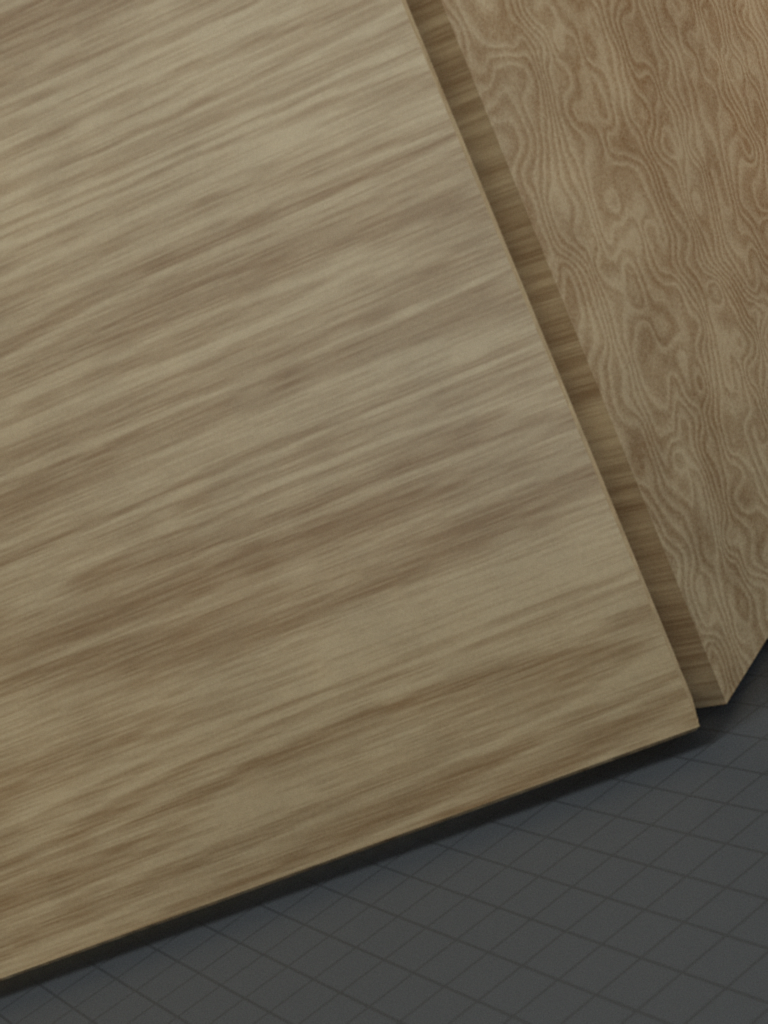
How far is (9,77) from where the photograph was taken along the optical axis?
0.993 feet

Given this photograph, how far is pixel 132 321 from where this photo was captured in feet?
1.029

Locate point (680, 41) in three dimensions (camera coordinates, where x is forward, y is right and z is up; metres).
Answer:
(0.387, 0.065, 0.103)

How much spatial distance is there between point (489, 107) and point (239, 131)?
0.045 m

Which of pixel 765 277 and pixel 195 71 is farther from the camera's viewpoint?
pixel 765 277

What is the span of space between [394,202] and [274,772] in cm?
11.1

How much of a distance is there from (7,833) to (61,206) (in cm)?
12.3

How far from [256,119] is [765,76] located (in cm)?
17.1

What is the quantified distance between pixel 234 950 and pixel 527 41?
17.9 centimetres

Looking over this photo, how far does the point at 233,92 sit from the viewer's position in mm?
301

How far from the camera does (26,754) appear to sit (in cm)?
34.0

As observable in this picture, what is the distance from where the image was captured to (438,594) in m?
0.325

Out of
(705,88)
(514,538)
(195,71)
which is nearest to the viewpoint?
(195,71)

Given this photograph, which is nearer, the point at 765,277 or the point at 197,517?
the point at 197,517

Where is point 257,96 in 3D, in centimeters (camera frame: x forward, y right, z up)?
(30.1, -2.2, 7.1)

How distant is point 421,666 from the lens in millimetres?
329

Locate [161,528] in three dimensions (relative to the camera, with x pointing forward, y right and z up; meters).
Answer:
(0.324, -0.041, -0.003)

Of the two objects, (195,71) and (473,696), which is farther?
(473,696)

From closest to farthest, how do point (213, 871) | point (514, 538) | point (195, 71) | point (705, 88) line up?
point (195, 71), point (514, 538), point (213, 871), point (705, 88)

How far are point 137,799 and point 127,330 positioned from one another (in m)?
0.092

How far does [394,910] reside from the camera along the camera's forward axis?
1.053 ft

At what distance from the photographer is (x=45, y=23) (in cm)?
30.0

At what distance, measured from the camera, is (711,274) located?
37.5 cm
